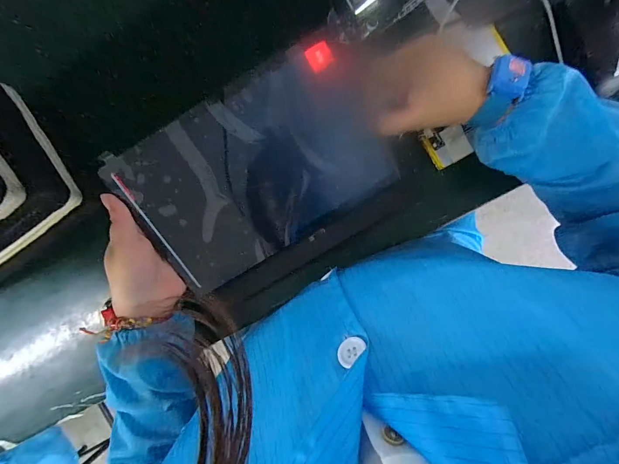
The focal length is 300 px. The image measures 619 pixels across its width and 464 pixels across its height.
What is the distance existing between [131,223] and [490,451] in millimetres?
301

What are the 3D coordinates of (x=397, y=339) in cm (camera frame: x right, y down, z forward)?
(5.6, 6.8, 18.8)

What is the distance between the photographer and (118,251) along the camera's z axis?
0.263 m

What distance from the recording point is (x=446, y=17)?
0.317 m

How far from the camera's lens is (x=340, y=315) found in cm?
21.2

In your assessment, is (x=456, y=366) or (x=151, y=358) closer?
(x=456, y=366)

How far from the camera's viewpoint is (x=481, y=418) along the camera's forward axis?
133 millimetres

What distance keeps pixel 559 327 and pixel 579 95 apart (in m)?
0.196

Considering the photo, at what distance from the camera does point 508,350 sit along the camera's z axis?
164 millimetres

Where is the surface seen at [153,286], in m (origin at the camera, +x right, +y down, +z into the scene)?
(-0.149, 0.052, 0.282)

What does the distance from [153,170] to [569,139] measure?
356 mm

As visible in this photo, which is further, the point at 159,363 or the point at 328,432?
the point at 159,363

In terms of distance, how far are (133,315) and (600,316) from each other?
0.334 meters

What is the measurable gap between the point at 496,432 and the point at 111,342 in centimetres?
29.7

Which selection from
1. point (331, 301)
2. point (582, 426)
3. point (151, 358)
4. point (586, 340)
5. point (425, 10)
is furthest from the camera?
point (425, 10)

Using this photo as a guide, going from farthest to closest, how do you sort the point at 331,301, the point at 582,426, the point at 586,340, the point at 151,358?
the point at 151,358
the point at 331,301
the point at 586,340
the point at 582,426

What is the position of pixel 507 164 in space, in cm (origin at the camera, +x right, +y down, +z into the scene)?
(17.6, -6.1, 26.4)

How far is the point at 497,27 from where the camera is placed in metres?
0.314

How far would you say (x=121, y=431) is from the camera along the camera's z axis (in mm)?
288

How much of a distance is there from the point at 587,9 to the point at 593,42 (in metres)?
0.035

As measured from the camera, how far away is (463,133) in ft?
1.037

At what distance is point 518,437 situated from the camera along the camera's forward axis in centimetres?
12.3

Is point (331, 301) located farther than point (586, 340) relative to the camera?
Yes
